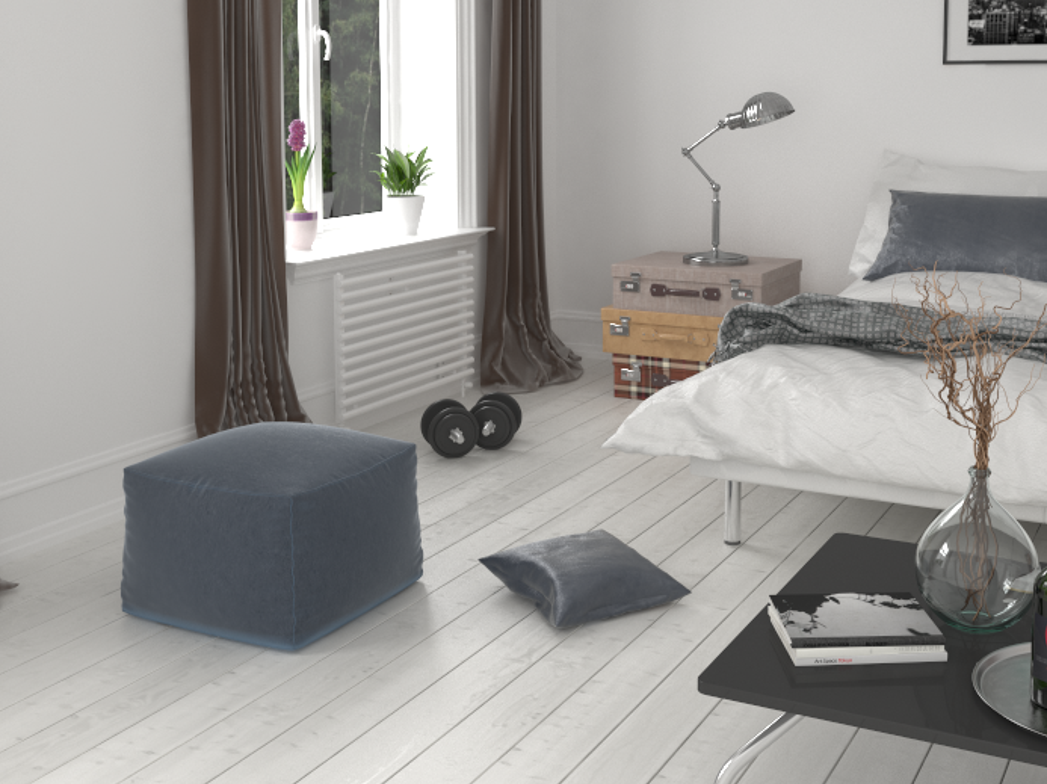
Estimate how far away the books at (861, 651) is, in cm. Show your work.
Edges: (771, 624), (946, 656)
Physical size ≈ 30.7 cm
Size in the image = √((946 − 771)² + (656 − 624)²) = 178 px
Focal length ≈ 1340 px
Distance from the camera = focal length × physical size ÷ size in the image = 1340 × 30.7 ÷ 178 = 231.1 cm
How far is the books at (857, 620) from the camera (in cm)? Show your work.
Edges: (779, 621), (932, 619)
Physical size ≈ 26.3 cm
Size in the image = √((932 − 779)² + (621 − 619)²) = 153 px
Distance from the camera = focal length × physical size ÷ size in the image = 1340 × 26.3 ÷ 153 = 230.3 cm
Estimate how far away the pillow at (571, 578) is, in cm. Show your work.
Edges: (480, 559), (688, 592)
Physical size ≈ 52.2 cm
Size in the image = √((688 − 480)² + (592 − 559)²) = 211 px
Distance from the camera = focal length × physical size ÷ size in the image = 1340 × 52.2 ÷ 211 = 331.5 cm
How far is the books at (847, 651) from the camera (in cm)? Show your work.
Edges: (776, 632), (942, 638)
Physical size ≈ 28.7 cm
Size in the image = √((942 − 776)² + (638 − 632)²) = 166 px
Distance from the camera = focal length × physical size ÷ size in the image = 1340 × 28.7 ÷ 166 = 231.7 cm
